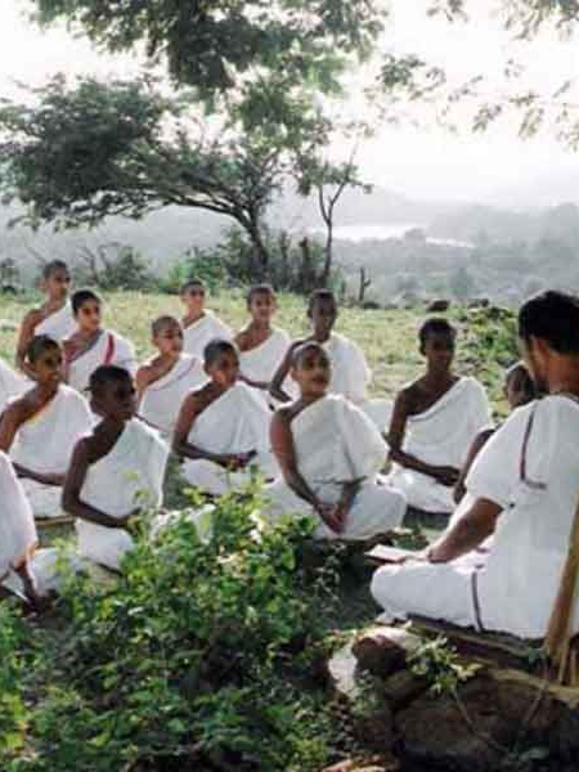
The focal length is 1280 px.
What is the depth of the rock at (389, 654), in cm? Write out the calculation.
Opposite edges: (351, 644), (418, 644)
Actual size ≈ 26.0 cm
Size in pixels = 418 − 351 = 67 px
Distance = focal length × actual size ÷ size in pixels = 1280 × 26.0 ÷ 67 = 496.7 cm
